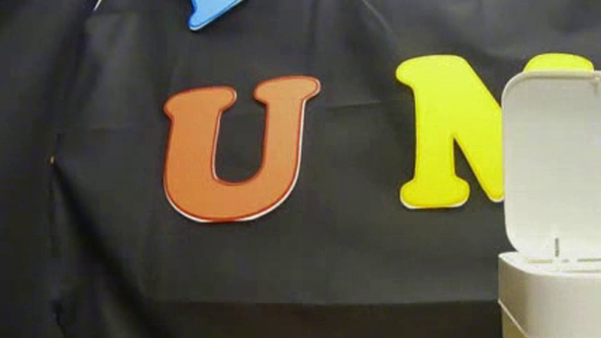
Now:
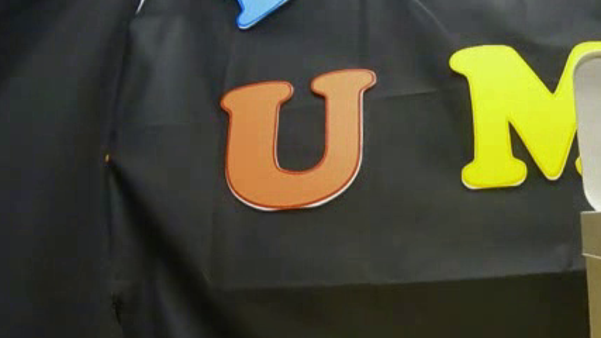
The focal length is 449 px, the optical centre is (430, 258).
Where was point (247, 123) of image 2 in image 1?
[188, 129]
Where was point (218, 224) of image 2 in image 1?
[154, 234]
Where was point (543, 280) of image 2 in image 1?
[476, 308]
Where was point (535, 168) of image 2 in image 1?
[478, 188]
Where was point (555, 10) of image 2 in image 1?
[515, 19]
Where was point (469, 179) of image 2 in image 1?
[408, 198]
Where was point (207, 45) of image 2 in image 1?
[158, 46]
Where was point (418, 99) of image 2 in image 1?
[362, 110]
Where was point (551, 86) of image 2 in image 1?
[498, 102]
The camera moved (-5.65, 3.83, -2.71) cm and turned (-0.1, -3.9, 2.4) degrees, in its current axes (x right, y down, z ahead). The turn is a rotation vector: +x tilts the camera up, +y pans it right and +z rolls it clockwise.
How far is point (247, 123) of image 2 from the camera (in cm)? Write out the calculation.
Same point in image 1: (188, 129)
Lens distortion: too large to triangulate
Depth ≈ 72.4 cm
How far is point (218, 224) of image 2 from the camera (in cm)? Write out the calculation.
Same point in image 1: (154, 234)
Lens distortion: too large to triangulate
Depth ≈ 73.0 cm
